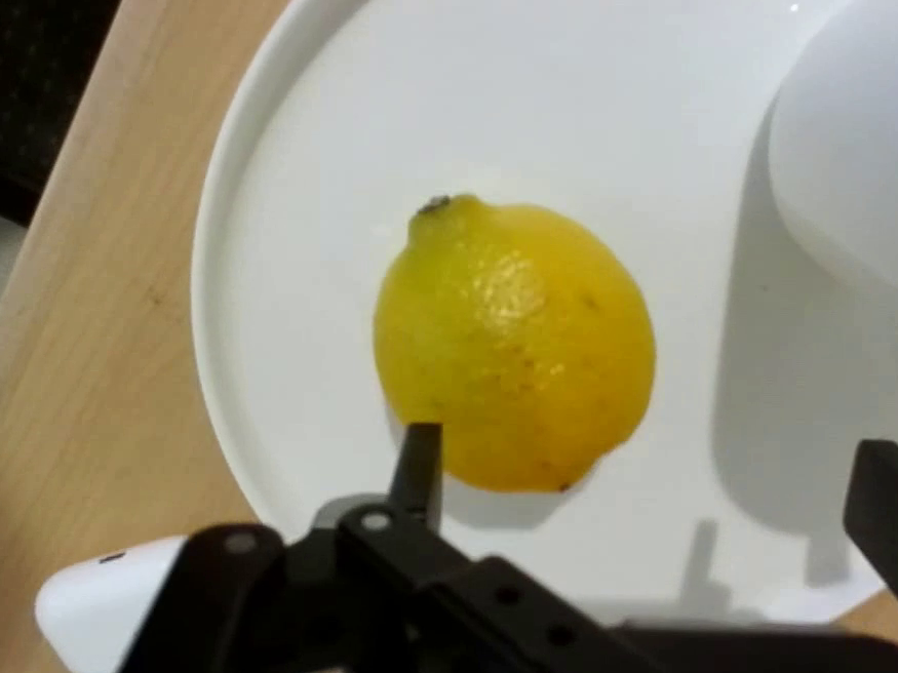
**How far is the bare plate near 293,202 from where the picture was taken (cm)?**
21.7

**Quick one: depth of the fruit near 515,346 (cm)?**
16.9

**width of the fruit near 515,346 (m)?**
0.070

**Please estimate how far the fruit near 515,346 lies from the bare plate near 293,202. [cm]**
9.1

